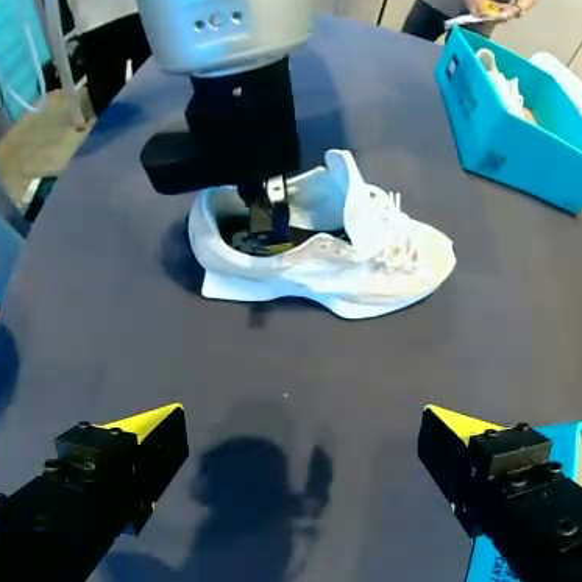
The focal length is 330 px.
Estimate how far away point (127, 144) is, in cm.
42.2
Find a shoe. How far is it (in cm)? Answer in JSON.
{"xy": [367, 262], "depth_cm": 29.7}
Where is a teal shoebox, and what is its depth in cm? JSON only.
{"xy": [551, 158], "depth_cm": 39.6}
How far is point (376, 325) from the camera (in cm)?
35.8
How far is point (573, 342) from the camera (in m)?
0.383
